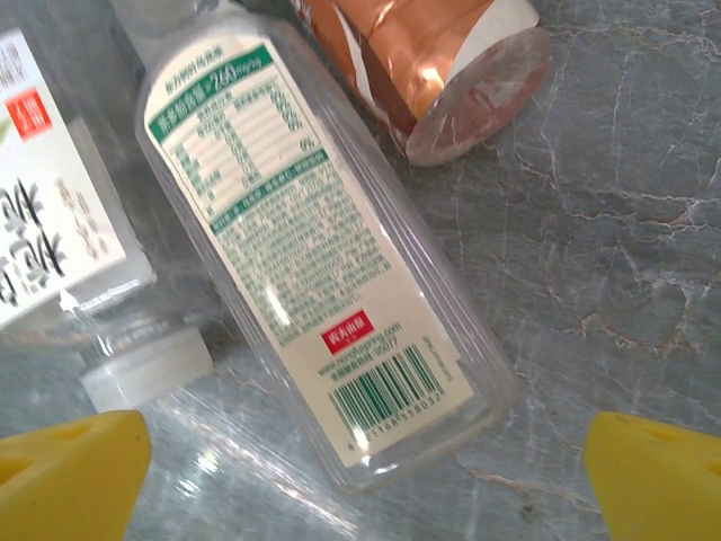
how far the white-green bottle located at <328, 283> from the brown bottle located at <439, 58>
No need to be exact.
~6 cm
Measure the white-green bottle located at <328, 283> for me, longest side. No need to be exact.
~14 cm
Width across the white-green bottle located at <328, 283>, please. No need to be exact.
~6 cm
